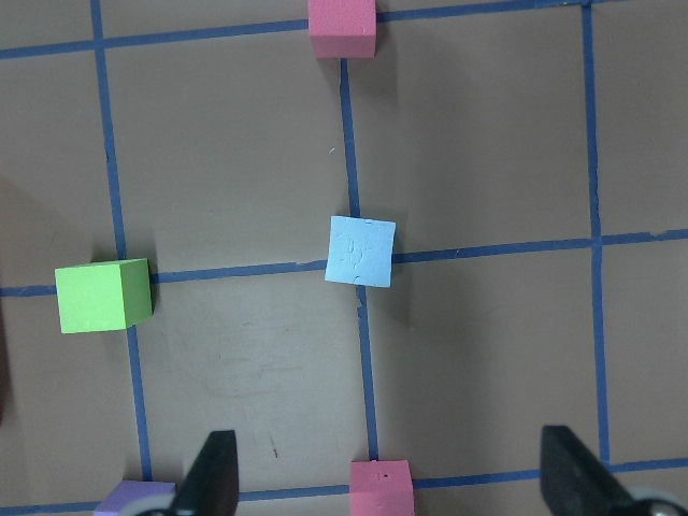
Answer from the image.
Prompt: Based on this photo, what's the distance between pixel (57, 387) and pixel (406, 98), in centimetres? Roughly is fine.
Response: Approximately 42 cm.

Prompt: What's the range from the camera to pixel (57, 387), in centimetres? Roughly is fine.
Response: Approximately 48 cm.

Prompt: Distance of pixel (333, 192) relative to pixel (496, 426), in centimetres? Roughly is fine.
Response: Approximately 27 cm.

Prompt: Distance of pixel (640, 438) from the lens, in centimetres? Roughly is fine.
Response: Approximately 48 cm.

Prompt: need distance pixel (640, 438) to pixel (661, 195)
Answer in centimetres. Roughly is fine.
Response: Approximately 23 cm.

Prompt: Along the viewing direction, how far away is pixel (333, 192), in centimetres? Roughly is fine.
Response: Approximately 45 cm.

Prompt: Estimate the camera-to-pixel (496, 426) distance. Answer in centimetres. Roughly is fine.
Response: Approximately 48 cm.

